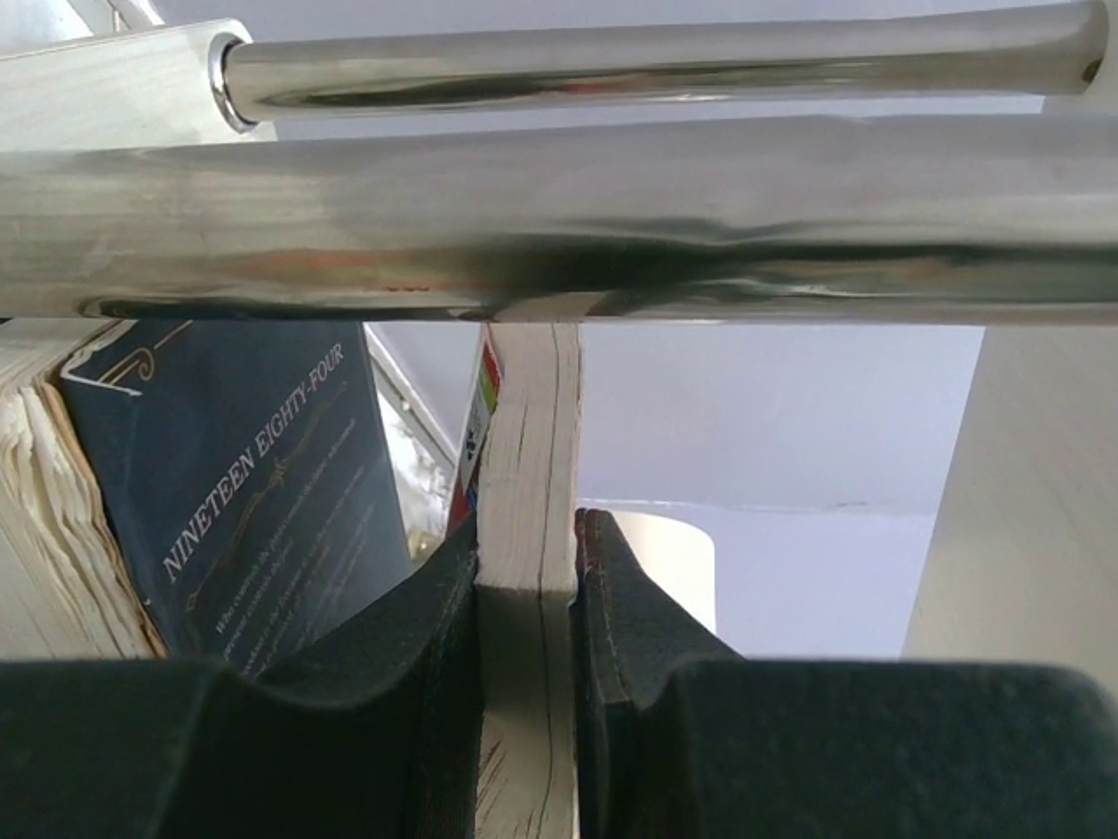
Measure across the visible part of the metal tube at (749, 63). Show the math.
Actual size ≈ 26.8 cm
Endpoints: (228, 90), (1104, 46)
Apparent size = √((1104 − 228)² + (90 − 46)²) = 877 px
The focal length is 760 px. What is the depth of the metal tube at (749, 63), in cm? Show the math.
Depth = focal length × actual size ÷ apparent size = 760 × 26.8 ÷ 877 = 23.2 cm
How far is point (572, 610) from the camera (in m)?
0.11
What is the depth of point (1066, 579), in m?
0.22
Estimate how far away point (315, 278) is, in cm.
10.3
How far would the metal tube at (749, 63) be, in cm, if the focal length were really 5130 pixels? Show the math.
Depth = focal length × actual size ÷ apparent size = 5130 × 26.8 ÷ 877 = 156.8 cm
